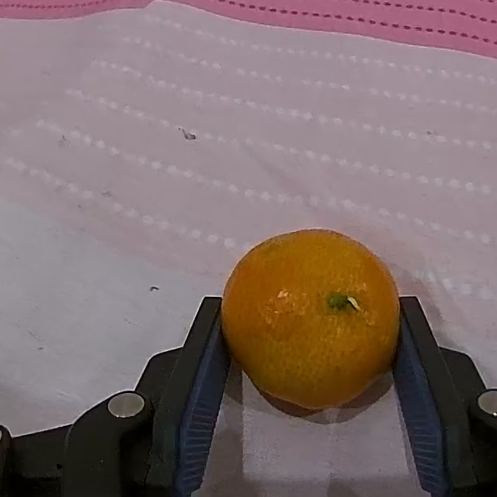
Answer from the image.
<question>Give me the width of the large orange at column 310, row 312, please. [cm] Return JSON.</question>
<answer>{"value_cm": 3.9}</answer>
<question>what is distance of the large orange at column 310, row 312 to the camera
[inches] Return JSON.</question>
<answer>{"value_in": 3.8}</answer>
